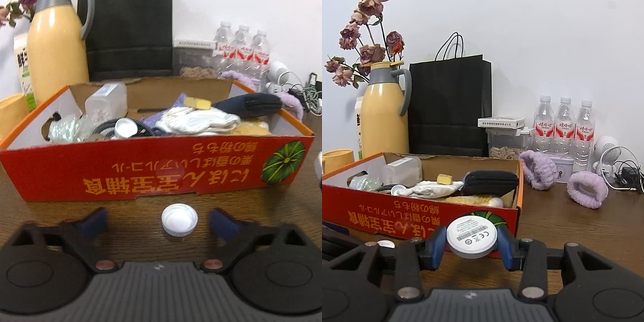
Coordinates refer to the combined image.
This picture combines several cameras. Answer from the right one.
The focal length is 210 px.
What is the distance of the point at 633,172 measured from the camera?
0.509m

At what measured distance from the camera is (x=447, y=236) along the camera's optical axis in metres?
0.132

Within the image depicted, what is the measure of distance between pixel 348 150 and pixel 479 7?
62.2 centimetres

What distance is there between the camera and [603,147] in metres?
0.534

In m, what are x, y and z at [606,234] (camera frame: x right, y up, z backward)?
(0.200, -0.112, -0.280)

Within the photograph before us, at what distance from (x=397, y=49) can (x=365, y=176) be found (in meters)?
0.346

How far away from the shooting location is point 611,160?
1.763 feet

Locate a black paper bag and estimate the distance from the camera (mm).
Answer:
[449, 103], 584 mm

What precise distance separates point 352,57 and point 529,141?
864 mm

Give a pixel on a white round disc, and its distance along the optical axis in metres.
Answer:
[472, 235], 0.134 metres

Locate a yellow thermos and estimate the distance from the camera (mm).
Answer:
(384, 126), 497 mm

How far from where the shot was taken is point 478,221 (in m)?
0.149

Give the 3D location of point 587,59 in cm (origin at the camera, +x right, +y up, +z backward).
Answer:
(32.6, 32.1, -54.4)

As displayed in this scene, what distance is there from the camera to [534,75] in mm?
604

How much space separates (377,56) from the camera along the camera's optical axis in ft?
1.705

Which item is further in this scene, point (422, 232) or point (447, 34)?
point (447, 34)

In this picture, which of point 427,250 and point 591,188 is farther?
point 591,188

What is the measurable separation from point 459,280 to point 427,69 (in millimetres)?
581

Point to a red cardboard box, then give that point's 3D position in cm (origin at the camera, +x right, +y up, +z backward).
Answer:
[402,217], at (-9.7, -6.7, -23.8)

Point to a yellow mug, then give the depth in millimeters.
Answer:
[336,157], 433 millimeters

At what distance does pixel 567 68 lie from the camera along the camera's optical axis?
571 millimetres

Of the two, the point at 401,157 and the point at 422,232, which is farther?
the point at 401,157
